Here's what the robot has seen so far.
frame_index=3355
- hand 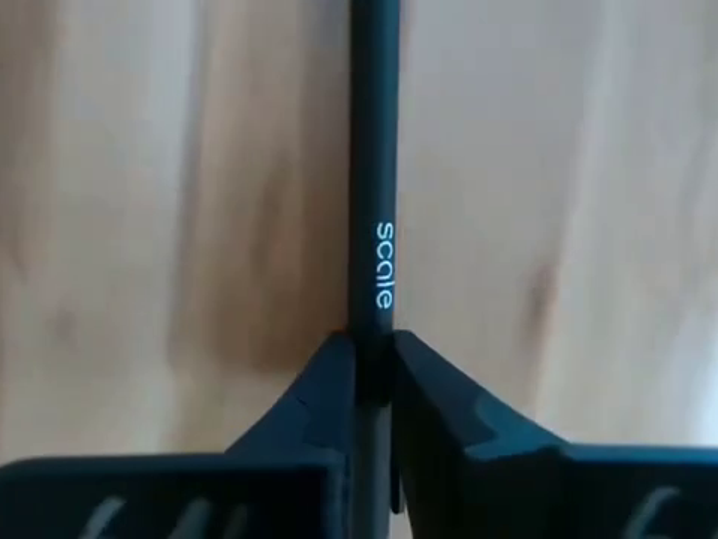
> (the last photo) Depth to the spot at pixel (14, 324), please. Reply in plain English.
The spot at pixel (14, 324) has a depth from the camera of 9.8 cm.
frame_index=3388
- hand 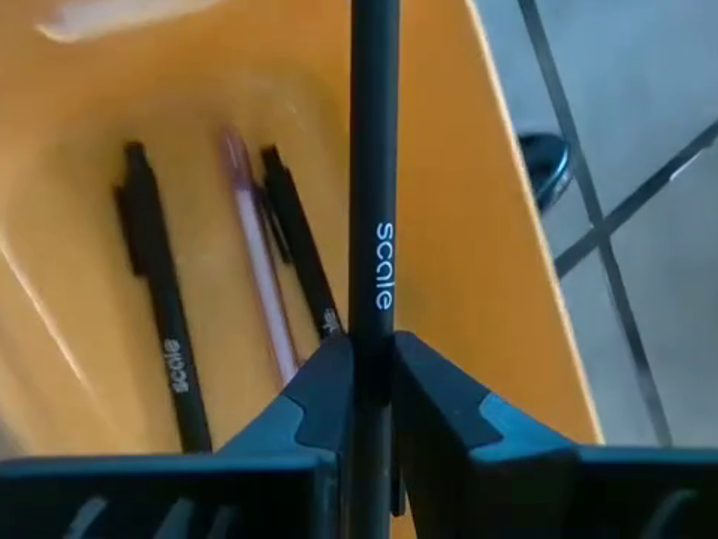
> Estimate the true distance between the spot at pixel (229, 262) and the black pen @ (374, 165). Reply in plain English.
Measured in 3D, the distance from the spot at pixel (229, 262) to the black pen @ (374, 165) is 9.7 cm.
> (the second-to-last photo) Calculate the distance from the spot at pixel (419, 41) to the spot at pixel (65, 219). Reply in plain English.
From the spot at pixel (419, 41) to the spot at pixel (65, 219) it is 8.3 cm.
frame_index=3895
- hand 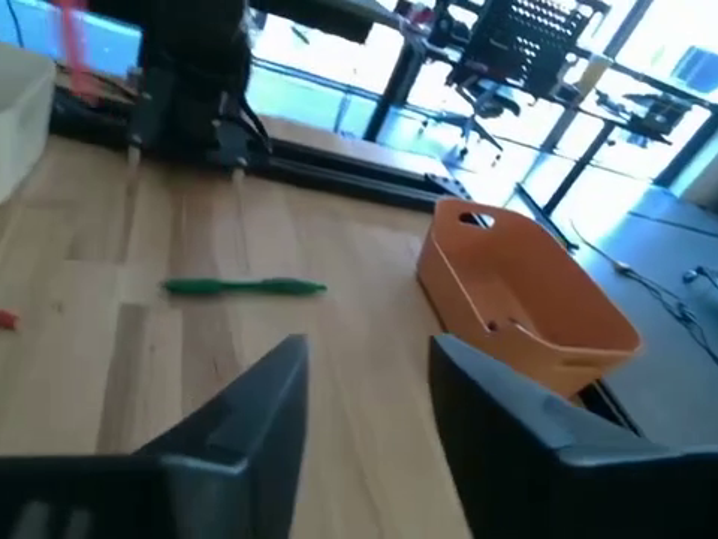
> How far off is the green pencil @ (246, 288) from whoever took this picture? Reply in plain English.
The distance from the camera to the green pencil @ (246, 288) is 39.5 cm.
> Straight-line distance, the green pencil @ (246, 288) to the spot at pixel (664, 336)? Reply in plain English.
Measured in 3D, the distance from the green pencil @ (246, 288) to the spot at pixel (664, 336) is 285.4 cm.
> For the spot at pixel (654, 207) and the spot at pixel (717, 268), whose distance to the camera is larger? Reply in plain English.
Of the spot at pixel (654, 207) and the spot at pixel (717, 268), the more distant from the viewpoint is the spot at pixel (654, 207).
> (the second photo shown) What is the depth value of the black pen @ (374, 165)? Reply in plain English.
In camera coordinates, the black pen @ (374, 165) has a depth of 9.9 cm.
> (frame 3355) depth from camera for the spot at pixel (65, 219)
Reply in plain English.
The photo places the spot at pixel (65, 219) at a depth of 9.7 cm.
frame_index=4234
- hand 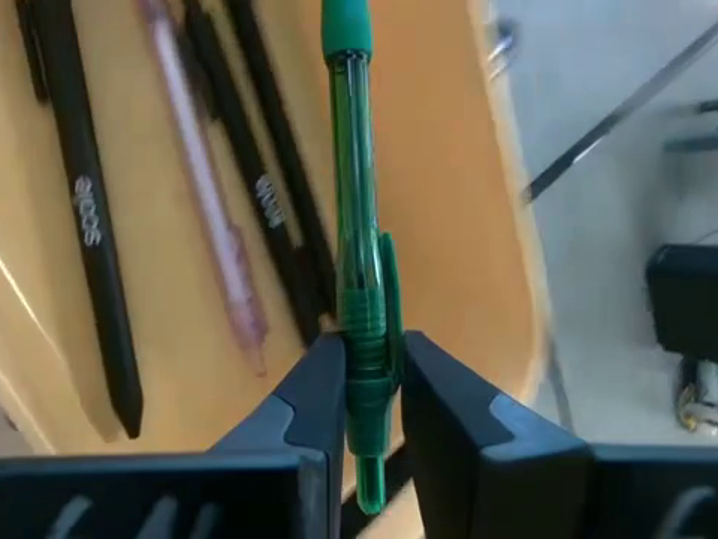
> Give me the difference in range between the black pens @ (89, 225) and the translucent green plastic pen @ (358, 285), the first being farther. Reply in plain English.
With the translucent green plastic pen @ (358, 285) set to zero depth, the black pens @ (89, 225) sit at 4.3 cm.
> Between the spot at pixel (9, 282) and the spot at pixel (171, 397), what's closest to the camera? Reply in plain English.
Comparing how far the spot at pixel (9, 282) and the spot at pixel (171, 397) are from the camera, the nearer is the spot at pixel (9, 282).
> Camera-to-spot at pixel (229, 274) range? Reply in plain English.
Looking through the camera, the spot at pixel (229, 274) is about 17.9 cm away.
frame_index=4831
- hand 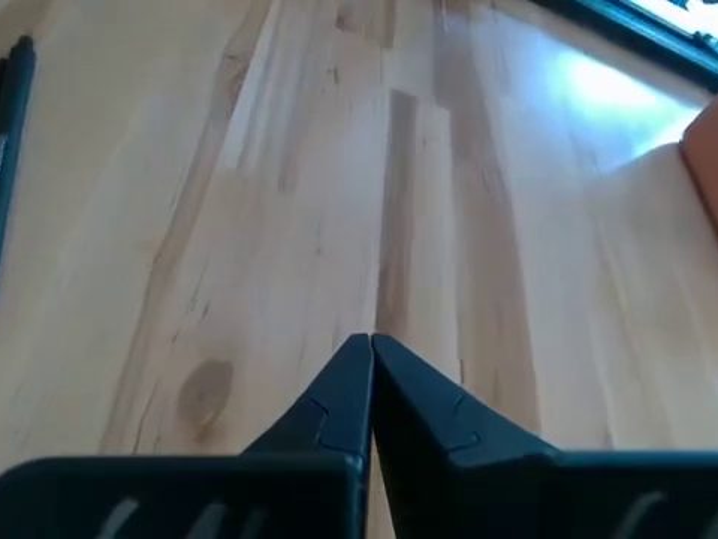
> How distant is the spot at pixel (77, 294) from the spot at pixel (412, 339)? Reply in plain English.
The spot at pixel (77, 294) lies at a distance from the spot at pixel (412, 339) of about 13.9 cm.
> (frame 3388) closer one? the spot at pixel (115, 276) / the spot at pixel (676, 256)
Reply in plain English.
Of the spot at pixel (115, 276) and the spot at pixel (676, 256), nearest the camera position is the spot at pixel (115, 276).
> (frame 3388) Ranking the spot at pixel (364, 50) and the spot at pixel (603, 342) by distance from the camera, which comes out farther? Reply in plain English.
Comparing the spot at pixel (603, 342) and the spot at pixel (364, 50), the more distant object is the spot at pixel (603, 342).
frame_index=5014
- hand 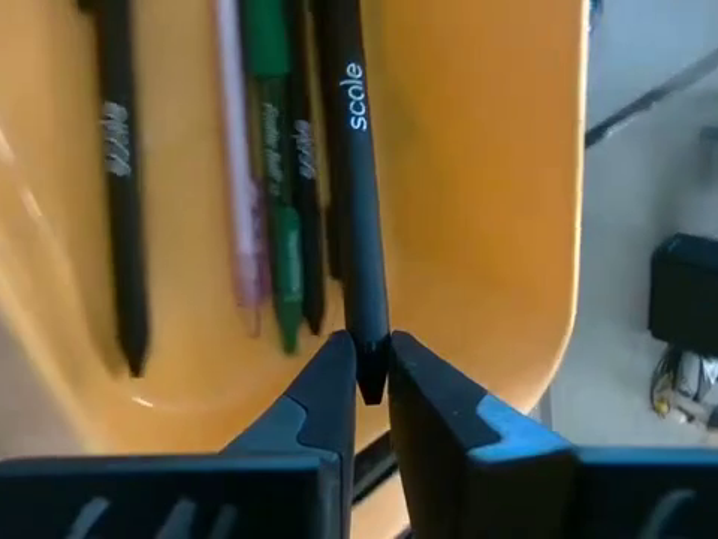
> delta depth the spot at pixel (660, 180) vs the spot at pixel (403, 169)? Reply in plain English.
The spot at pixel (660, 180) sits deeper in the scene than the spot at pixel (403, 169), by 205.7 cm.
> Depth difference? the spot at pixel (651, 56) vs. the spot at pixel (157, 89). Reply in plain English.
Subtracting the depth of the spot at pixel (157, 89) from that of the spot at pixel (651, 56) gives 180.2 cm.
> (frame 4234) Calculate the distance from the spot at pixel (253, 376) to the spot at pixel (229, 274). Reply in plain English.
A string stretched from the spot at pixel (253, 376) to the spot at pixel (229, 274) would measure 4.2 cm.
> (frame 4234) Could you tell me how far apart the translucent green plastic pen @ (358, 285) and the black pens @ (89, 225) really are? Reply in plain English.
The 3D distance between the translucent green plastic pen @ (358, 285) and the black pens @ (89, 225) comes to 9.5 cm.
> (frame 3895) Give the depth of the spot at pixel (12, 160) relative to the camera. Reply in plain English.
The distance from the camera to the spot at pixel (12, 160) is 34.9 cm.
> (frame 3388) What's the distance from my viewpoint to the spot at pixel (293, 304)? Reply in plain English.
The spot at pixel (293, 304) lies at roughly 19.3 cm from the camera.
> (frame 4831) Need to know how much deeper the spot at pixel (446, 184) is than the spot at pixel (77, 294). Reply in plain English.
The difference in camera distance, the spot at pixel (446, 184) minus the spot at pixel (77, 294), is 11.7 cm.
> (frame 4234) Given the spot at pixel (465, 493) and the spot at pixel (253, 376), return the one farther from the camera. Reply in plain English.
When the spot at pixel (465, 493) and the spot at pixel (253, 376) are compared by camera distance, the farther is the spot at pixel (253, 376).
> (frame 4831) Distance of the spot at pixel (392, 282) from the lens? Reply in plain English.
The spot at pixel (392, 282) sits 23.5 cm from the camera.
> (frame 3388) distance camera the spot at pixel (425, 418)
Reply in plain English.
The spot at pixel (425, 418) sits 7.5 cm from the camera.
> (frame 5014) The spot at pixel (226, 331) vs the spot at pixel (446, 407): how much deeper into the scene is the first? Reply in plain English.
From the camera, the spot at pixel (226, 331) is more distant than the spot at pixel (446, 407) by 10.5 cm.
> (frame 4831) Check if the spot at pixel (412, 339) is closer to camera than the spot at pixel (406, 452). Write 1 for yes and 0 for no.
0
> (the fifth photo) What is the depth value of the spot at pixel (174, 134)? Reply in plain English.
The spot at pixel (174, 134) is at a depth of 22.4 cm.
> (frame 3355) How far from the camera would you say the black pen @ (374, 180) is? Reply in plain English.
In camera coordinates, the black pen @ (374, 180) has a depth of 9.8 cm.
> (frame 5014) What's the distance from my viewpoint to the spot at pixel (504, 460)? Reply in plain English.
The photo places the spot at pixel (504, 460) at a depth of 5.7 cm.
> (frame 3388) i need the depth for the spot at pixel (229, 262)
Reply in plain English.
The distance from the camera to the spot at pixel (229, 262) is 17.9 cm.
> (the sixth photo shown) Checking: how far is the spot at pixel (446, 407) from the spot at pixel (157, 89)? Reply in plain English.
Between the spot at pixel (446, 407) and the spot at pixel (157, 89), the distance is 12.4 cm.
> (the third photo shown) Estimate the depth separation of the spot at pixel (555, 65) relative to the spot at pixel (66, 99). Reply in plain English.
The camera's distance to the spot at pixel (555, 65) is greater than its distance to the spot at pixel (66, 99) by 181.9 cm.
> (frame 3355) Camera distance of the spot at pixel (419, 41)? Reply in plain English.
The camera is separated from the spot at pixel (419, 41) by 10.3 cm.
